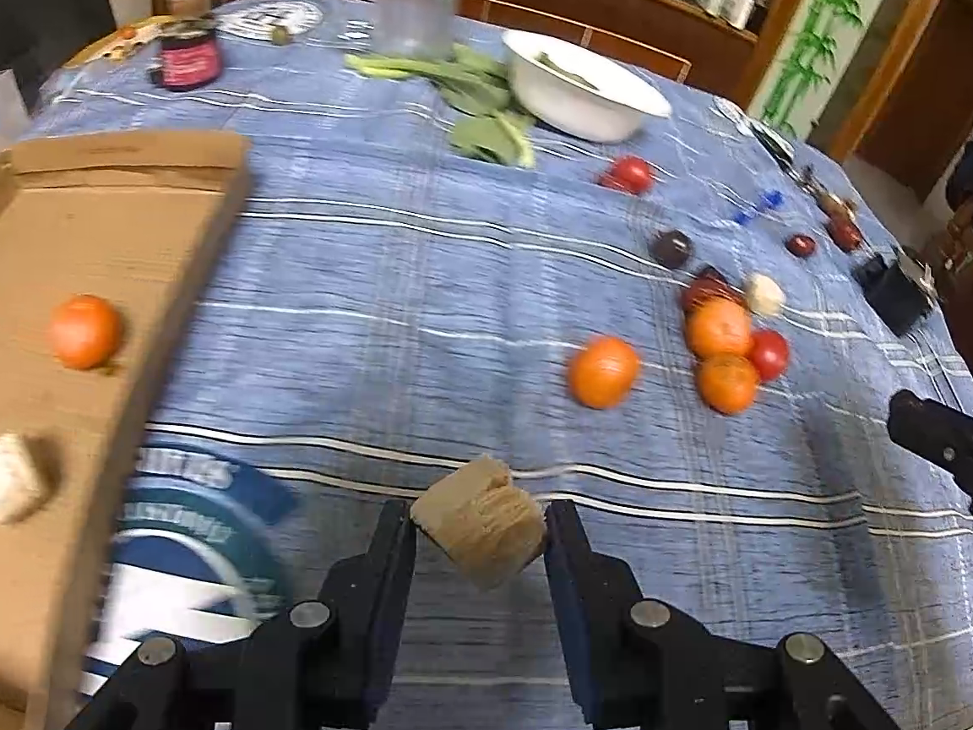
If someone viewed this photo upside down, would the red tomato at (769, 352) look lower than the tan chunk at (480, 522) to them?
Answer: yes
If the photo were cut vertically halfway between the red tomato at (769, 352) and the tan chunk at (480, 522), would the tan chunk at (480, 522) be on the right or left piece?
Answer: left
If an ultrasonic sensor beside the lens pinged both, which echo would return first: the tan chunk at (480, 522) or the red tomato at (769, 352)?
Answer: the tan chunk
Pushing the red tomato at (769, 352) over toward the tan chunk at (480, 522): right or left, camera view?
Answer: left
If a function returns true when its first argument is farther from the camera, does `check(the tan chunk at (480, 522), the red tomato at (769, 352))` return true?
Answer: no
